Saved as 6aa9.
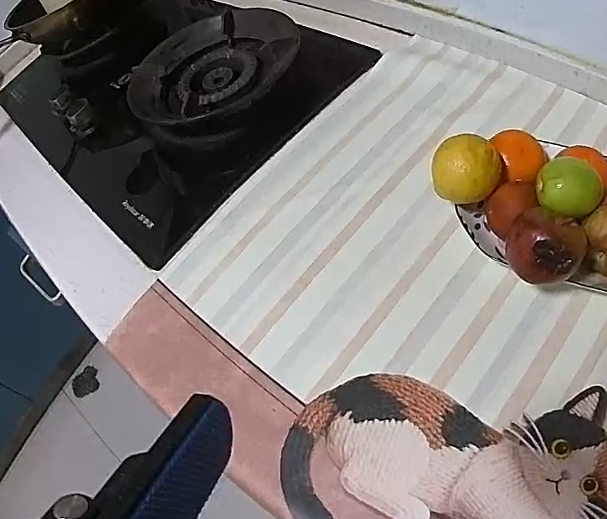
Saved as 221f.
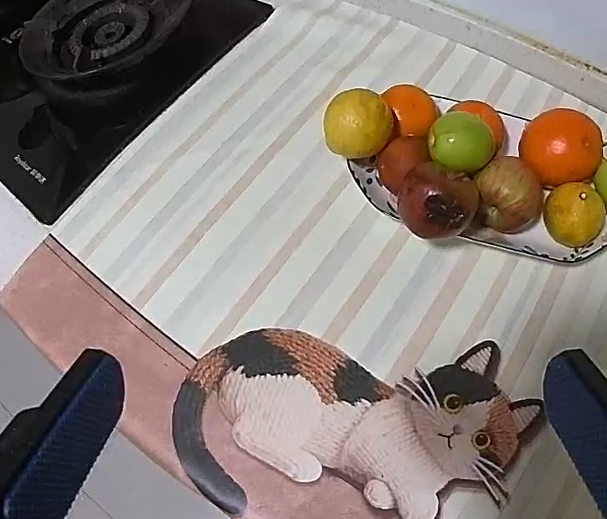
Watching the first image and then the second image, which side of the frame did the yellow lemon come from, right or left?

Right

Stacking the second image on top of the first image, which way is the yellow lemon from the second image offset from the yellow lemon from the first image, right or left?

Left

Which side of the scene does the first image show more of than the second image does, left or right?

Left

